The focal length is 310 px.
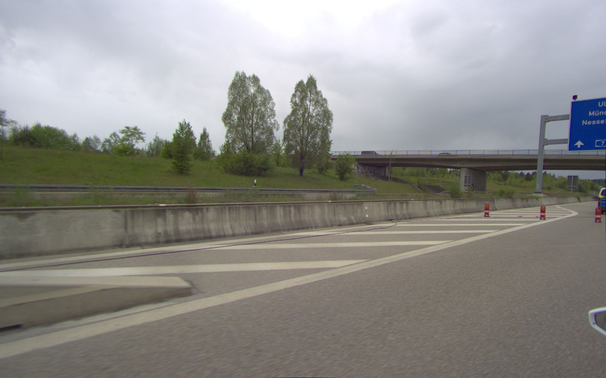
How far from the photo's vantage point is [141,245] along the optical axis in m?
7.17

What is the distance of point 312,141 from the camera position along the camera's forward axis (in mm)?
45909

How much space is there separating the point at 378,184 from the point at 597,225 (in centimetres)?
3922

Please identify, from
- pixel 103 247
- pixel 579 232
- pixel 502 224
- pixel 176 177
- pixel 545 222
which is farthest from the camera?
pixel 176 177

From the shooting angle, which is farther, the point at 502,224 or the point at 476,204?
the point at 476,204

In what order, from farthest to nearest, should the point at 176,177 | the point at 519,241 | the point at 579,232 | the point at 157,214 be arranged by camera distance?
the point at 176,177 → the point at 579,232 → the point at 519,241 → the point at 157,214

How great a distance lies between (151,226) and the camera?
7.46m

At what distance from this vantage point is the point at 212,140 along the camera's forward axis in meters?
66.2

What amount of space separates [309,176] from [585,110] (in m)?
32.3

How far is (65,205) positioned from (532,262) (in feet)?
33.6

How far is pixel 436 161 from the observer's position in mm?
69407

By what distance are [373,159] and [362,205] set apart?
65.2m

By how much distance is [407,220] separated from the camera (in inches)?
578

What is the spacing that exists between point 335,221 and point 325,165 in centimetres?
4562

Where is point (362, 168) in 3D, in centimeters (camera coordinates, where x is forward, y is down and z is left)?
(7904, -552, -1461)

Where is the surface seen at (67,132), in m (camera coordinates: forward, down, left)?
(38.02, -6.89, 29.11)

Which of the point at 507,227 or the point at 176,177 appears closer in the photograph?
the point at 507,227

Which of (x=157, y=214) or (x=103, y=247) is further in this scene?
(x=157, y=214)

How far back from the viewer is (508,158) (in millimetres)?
62464

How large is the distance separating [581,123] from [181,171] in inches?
1623

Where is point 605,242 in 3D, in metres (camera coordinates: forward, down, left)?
(9.48, 1.49, -9.15)

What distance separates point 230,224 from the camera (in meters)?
8.83

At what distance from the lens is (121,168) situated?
3051cm
